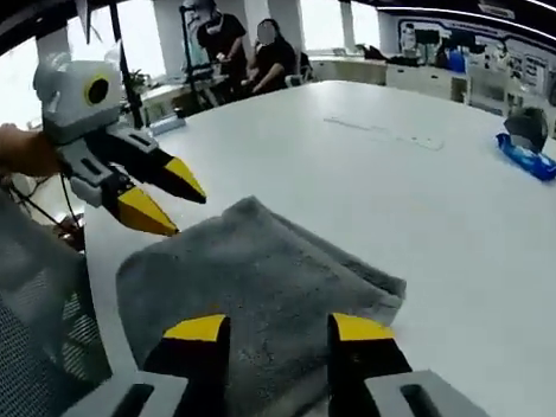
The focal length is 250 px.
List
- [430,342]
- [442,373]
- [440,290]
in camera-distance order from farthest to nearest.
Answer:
[440,290], [430,342], [442,373]

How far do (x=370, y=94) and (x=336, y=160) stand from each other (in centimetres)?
59.1

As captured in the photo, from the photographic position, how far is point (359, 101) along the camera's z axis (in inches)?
28.29

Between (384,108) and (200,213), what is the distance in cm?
60.2

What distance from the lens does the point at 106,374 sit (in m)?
0.137

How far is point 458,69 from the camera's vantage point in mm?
2241

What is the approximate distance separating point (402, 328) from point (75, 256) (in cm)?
37.3

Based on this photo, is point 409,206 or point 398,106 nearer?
point 409,206

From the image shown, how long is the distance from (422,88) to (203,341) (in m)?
2.857

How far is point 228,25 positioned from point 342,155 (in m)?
2.376

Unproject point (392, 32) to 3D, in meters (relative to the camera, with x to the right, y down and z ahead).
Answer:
(3.160, -4.748, 5.029)

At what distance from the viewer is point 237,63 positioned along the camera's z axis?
2.188 metres

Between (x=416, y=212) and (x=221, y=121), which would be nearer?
(x=416, y=212)

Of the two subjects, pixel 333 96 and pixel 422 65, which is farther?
pixel 422 65

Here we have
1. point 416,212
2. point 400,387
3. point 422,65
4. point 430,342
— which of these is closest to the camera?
point 400,387

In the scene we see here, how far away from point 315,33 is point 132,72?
3850 millimetres

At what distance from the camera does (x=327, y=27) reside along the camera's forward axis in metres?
4.463

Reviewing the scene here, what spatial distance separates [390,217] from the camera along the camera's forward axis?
0.264m

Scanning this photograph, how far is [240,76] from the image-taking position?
2.268 metres

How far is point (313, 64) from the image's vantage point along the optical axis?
305.0 cm

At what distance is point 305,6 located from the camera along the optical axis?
12.963ft

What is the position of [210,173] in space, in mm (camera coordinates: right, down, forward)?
(-111, -58, 402)

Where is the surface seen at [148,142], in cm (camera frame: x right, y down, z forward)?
(-12.3, -6.3, 21.1)
